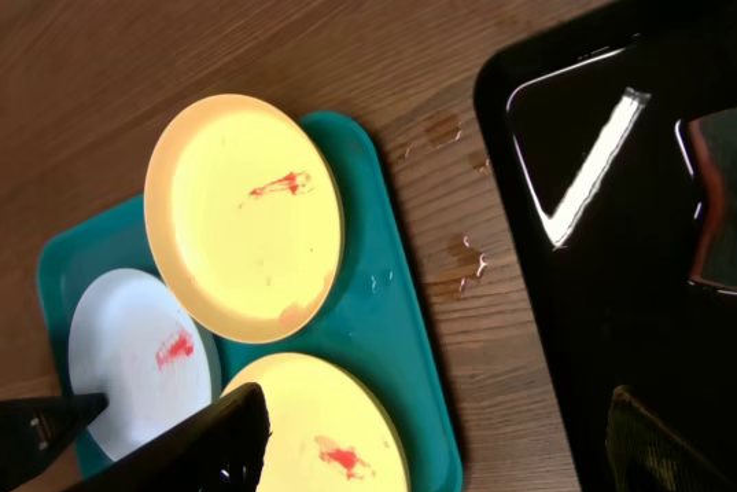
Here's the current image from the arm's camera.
Input: Which way do we move the plate located at 242,205 to line it up with the gripper, right or left in the photo?
Output: Right
Input: Keeping the tray located at 364,331 where it is, which way must the plate located at 242,205 be moved to reach it, right or left?
Output: Right
Input: Would the fingertips undershoot the level of the plate located at 242,205 were the gripper moved 17 inches forward along its axis? (Y/N)
Output: N
